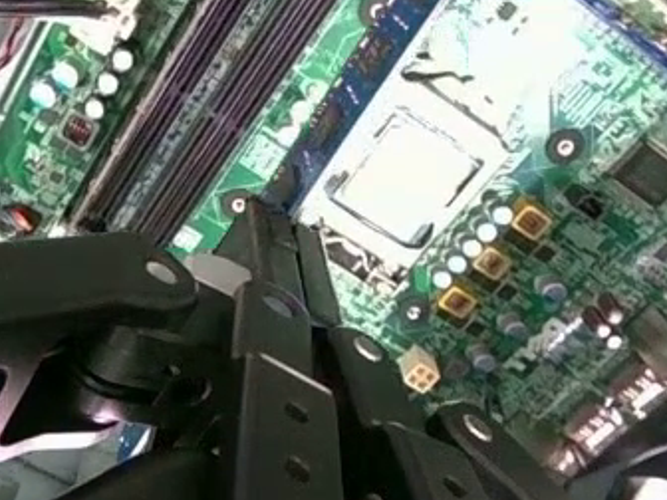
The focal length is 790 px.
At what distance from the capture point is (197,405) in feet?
0.353

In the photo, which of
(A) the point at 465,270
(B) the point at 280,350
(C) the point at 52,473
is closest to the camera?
(B) the point at 280,350

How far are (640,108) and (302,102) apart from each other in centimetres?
10.5

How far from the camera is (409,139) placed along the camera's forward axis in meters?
0.257

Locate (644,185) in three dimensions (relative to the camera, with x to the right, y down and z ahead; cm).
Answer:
(9.9, -2.0, 27.4)

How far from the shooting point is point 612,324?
0.298m

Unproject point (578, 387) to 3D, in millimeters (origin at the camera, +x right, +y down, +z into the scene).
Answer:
(92, 53, 314)

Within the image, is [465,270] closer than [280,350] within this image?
No

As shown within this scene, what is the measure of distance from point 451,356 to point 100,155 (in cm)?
14.9

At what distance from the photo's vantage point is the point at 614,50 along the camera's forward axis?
0.255 metres

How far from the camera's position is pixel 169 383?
0.110m

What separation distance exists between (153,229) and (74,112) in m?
0.047

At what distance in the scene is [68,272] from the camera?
0.099m

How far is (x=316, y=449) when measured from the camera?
0.286 ft

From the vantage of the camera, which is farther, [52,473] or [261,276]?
[52,473]

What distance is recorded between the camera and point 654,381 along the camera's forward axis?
30.3cm

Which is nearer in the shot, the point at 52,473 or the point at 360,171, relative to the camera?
the point at 360,171

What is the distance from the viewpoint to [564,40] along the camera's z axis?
9.93 inches

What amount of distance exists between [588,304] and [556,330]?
0.57 inches

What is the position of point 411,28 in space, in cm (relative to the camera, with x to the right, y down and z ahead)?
(2.1, -6.2, 23.3)

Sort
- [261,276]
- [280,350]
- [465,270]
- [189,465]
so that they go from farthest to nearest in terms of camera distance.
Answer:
[465,270]
[261,276]
[280,350]
[189,465]

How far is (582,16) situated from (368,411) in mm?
179

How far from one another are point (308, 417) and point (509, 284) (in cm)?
20.8
